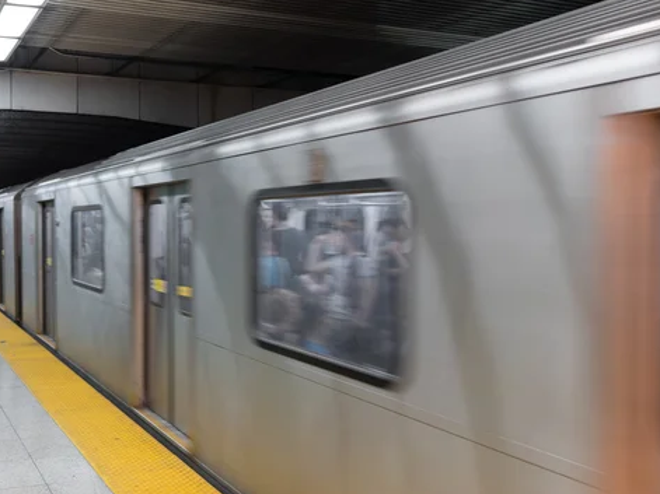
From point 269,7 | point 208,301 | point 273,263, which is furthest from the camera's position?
point 269,7

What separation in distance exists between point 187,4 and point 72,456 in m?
4.07

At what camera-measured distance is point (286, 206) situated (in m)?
3.84

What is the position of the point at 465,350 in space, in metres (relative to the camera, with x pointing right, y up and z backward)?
(0.44, -0.34, -2.61)

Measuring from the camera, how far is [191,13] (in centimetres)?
751

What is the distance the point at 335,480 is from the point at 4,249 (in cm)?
1194

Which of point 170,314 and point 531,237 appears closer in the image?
point 531,237

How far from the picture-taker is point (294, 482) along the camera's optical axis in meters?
3.80

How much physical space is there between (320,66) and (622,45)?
8198 mm

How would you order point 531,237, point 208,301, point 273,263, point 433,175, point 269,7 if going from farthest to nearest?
point 269,7 → point 208,301 → point 273,263 → point 433,175 → point 531,237

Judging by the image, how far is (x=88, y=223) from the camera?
783cm

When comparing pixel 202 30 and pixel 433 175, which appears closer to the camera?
pixel 433 175

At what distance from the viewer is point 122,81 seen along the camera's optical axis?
11207 mm

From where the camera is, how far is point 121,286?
22.0ft

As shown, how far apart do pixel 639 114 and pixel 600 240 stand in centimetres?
33

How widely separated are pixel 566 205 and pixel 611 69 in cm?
38

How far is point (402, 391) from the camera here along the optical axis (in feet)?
9.63

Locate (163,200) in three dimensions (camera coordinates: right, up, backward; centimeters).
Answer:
(-124, 34, -592)

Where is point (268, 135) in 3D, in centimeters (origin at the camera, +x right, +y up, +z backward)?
(-31, 56, -402)

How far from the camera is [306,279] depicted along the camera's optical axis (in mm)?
3664

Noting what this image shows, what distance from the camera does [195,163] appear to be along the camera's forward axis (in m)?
4.99

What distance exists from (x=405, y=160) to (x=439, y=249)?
0.39 m
